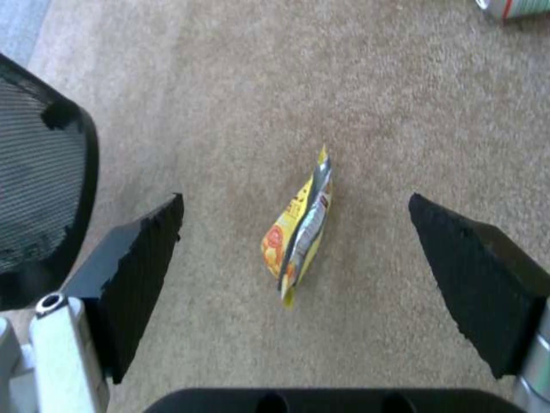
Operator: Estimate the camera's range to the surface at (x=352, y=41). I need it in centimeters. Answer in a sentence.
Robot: Looking through the camera, the surface at (x=352, y=41) is about 30.8 centimeters away.
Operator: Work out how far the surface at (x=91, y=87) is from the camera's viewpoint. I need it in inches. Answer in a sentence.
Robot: The surface at (x=91, y=87) appears at a camera distance of 20.5 inches.
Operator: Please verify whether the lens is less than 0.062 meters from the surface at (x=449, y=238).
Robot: no
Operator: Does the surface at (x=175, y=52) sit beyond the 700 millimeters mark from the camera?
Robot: no
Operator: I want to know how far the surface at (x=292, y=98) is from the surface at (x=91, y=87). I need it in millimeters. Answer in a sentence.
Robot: The real-world distance between the surface at (x=292, y=98) and the surface at (x=91, y=87) is approximately 422 millimeters.
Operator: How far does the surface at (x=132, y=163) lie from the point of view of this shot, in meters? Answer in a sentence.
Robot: The surface at (x=132, y=163) has a depth from the camera of 0.420 meters.
